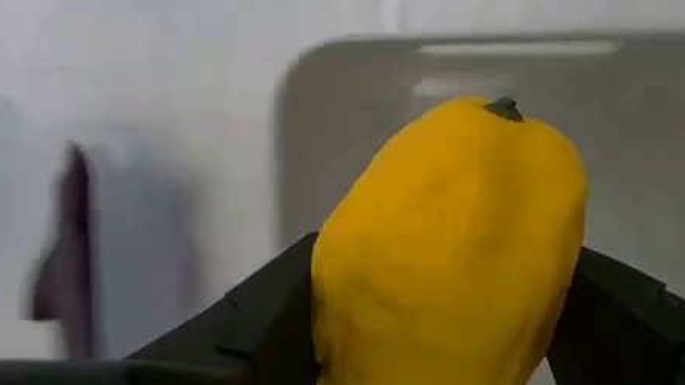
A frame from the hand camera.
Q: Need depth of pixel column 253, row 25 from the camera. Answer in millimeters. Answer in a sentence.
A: Seen from the camera, pixel column 253, row 25 lies at a depth of 237 mm.
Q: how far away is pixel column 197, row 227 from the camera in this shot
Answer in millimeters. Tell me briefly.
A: Pixel column 197, row 227 is at a depth of 271 mm.
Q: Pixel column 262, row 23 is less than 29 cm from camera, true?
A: yes
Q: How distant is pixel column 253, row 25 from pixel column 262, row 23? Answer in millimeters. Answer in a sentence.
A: The segment joining pixel column 262, row 23 and pixel column 253, row 25 has a length of 5 mm.
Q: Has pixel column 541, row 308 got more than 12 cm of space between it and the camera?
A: no
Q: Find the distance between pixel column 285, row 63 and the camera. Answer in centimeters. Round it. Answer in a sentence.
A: Pixel column 285, row 63 lies at roughly 23 cm from the camera.
